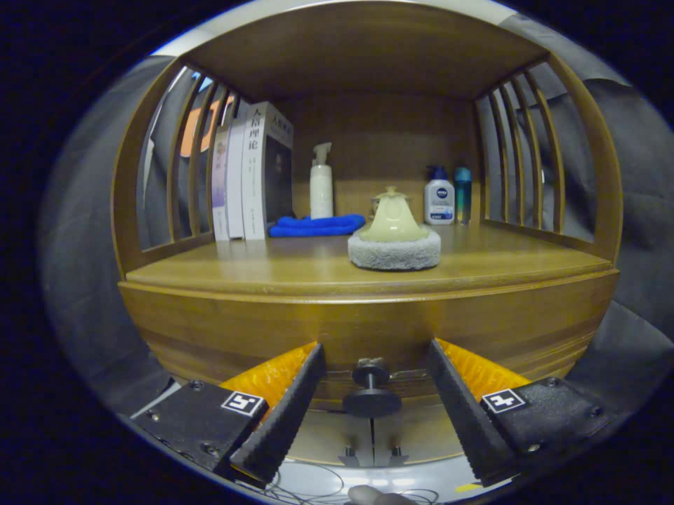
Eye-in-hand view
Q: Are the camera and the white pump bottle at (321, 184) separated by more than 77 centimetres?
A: nope
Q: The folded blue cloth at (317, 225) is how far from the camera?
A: roughly 34.3 centimetres
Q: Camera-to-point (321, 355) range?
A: roughly 13.3 centimetres
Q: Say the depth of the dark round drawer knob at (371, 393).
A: roughly 10.1 centimetres
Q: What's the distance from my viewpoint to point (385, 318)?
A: roughly 12.8 centimetres
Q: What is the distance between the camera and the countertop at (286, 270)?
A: roughly 17.2 centimetres
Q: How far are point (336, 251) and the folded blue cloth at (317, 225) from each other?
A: roughly 12.7 centimetres
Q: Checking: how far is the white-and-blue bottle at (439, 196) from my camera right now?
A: roughly 40.4 centimetres
